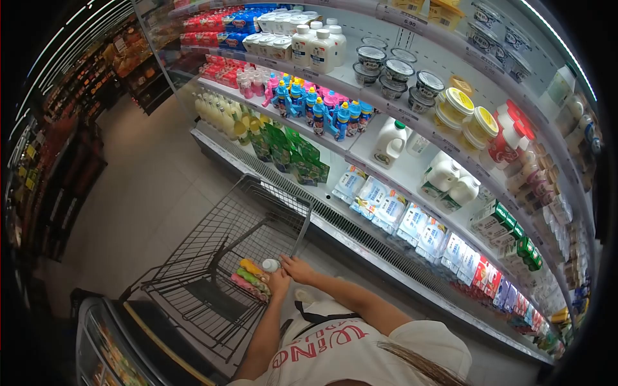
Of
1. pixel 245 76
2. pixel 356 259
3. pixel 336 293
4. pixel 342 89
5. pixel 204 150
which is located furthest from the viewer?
pixel 204 150

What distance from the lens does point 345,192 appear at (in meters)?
1.057

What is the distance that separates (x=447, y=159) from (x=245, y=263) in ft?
3.169

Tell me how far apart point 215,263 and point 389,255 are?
3.235ft

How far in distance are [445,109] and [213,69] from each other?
4.292 ft

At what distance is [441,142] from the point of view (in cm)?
46.3

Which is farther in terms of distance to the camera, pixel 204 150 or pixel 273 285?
pixel 204 150

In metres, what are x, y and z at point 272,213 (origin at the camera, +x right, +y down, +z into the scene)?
(-0.205, 0.108, 1.104)

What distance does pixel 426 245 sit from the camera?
811mm

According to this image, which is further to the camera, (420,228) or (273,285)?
(420,228)

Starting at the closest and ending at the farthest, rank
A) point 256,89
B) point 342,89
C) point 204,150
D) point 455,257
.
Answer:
point 342,89 → point 455,257 → point 256,89 → point 204,150

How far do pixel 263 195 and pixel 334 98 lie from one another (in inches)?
24.02

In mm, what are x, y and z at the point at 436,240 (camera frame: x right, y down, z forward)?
(637, 232, 816)

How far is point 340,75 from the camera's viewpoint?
0.553 metres

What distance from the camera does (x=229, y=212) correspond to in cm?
92.6

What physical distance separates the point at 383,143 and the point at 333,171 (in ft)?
1.554

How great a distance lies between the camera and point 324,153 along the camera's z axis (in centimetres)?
121.6

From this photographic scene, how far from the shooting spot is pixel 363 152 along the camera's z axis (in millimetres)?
816

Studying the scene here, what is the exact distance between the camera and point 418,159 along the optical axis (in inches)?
32.15

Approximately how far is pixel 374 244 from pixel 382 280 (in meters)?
0.334

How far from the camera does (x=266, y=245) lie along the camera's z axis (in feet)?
3.379

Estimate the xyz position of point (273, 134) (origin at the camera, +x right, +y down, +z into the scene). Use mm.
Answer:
(-197, -343, 1090)

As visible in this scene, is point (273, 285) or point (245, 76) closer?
point (273, 285)
